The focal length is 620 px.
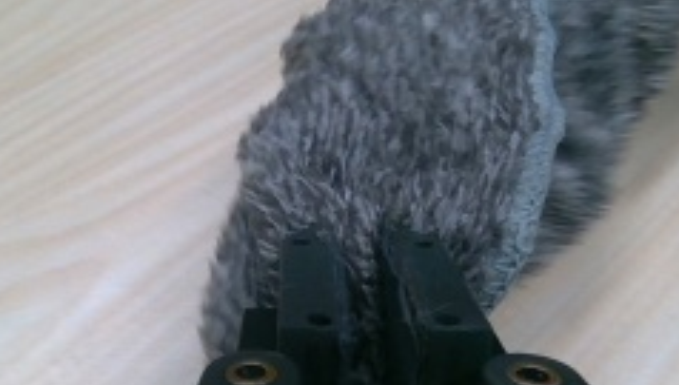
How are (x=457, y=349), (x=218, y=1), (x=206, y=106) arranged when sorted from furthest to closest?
(x=218, y=1)
(x=206, y=106)
(x=457, y=349)

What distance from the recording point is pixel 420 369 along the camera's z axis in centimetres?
7.8

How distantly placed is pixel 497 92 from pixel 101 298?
0.400 feet

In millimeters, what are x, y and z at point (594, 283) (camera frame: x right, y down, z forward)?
(78, 28, 191)

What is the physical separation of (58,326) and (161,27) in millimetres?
134

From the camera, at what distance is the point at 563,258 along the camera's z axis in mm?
196

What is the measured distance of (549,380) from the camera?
0.235 ft

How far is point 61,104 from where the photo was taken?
0.222 meters

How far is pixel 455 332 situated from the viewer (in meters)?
0.078

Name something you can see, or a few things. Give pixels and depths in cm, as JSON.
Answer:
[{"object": "towel", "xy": [429, 121], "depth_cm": 13.7}]

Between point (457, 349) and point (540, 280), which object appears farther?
point (540, 280)

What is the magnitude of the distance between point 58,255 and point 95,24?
11.1cm

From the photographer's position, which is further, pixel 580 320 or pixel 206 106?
pixel 206 106

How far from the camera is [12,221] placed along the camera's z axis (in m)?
0.189

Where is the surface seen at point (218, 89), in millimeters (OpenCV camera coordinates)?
(-45, -38, 233)

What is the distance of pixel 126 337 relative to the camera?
168 millimetres

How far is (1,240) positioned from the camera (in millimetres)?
185
